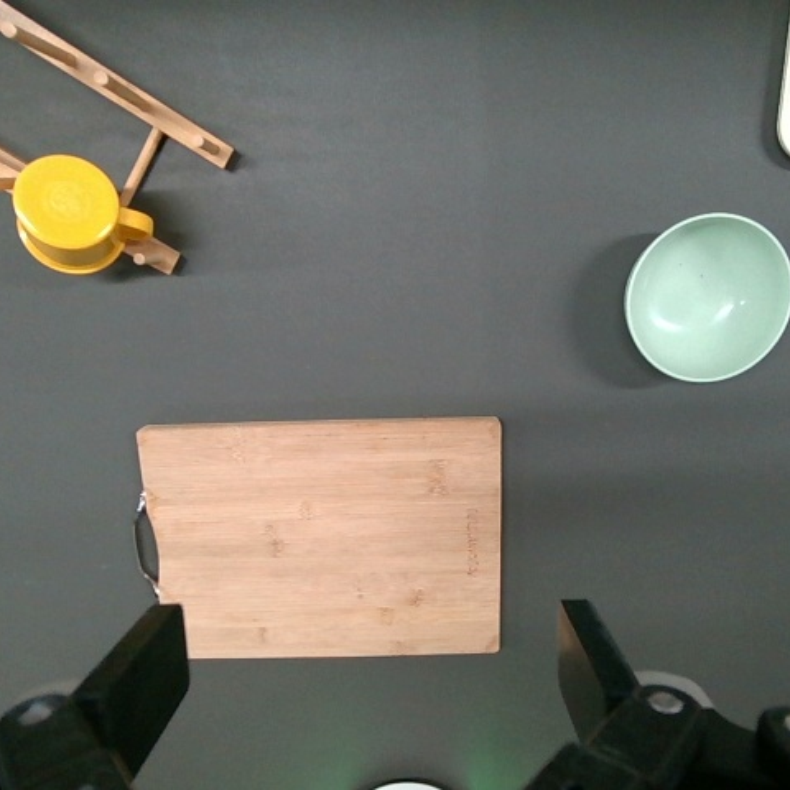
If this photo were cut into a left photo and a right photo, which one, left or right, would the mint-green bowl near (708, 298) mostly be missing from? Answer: left
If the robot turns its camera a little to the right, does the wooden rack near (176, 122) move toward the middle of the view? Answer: no
